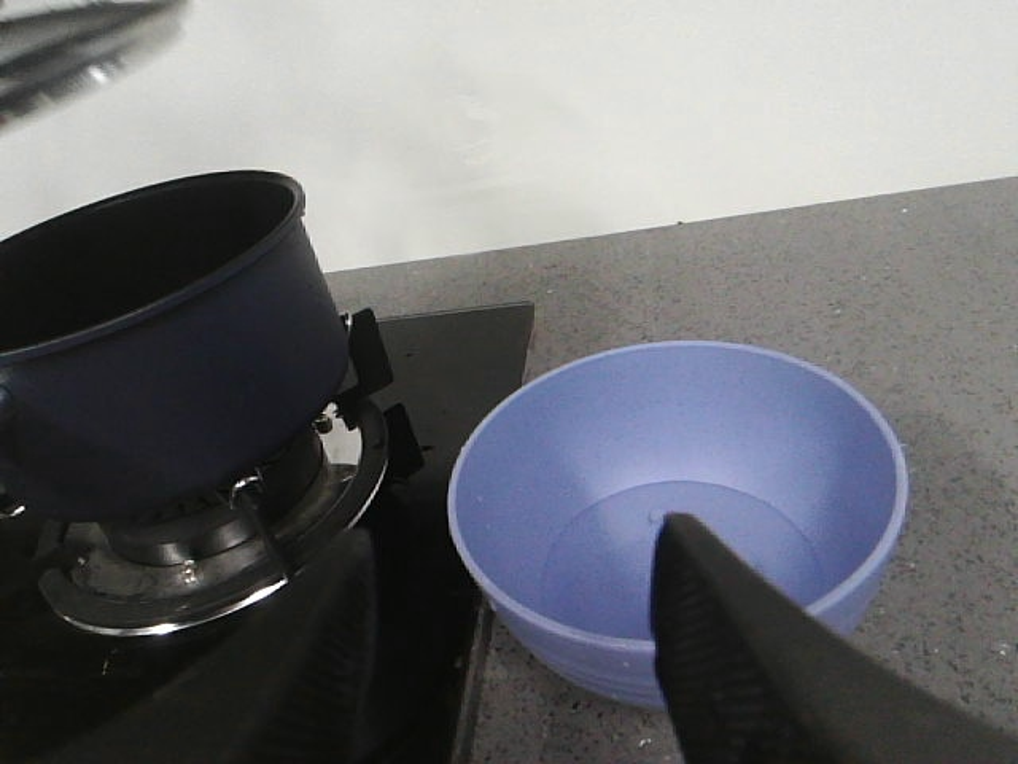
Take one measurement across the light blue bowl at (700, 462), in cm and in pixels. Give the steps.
Physical span ≈ 14.1 cm
Edge pixels: (482, 588), (890, 427)
Span in pixels = √((890 − 482)² + (588 − 427)²) = 439 px
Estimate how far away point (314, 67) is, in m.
0.548
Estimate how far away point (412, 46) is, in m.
0.537
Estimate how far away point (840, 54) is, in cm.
52.6
